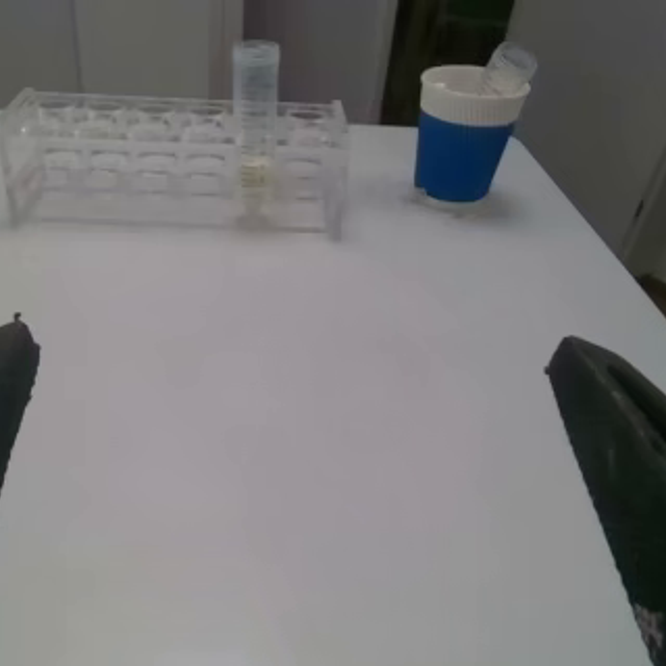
If one arm comes in from the left edge of the photo and another from the right, which arm is farther from the blue-and-white paper cup, right or left?
left

Turned upside down by a half turn, would the image show the blue-and-white paper cup in its right half?
no

